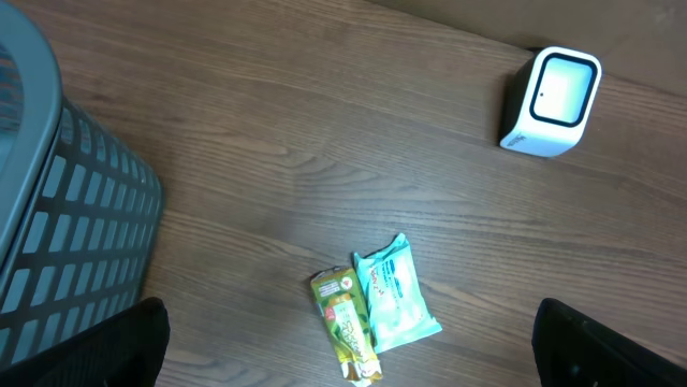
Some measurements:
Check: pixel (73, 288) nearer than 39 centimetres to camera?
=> Yes
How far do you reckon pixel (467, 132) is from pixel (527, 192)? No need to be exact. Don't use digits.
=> Twelve centimetres
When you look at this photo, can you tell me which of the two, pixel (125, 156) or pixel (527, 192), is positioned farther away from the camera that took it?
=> Pixel (527, 192)
